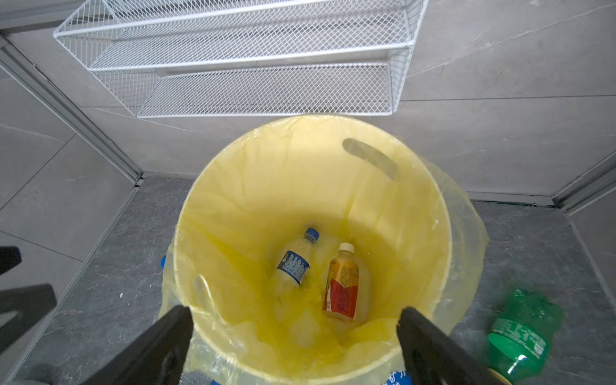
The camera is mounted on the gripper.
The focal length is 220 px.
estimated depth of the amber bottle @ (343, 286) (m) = 0.394
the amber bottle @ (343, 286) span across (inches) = 2.3
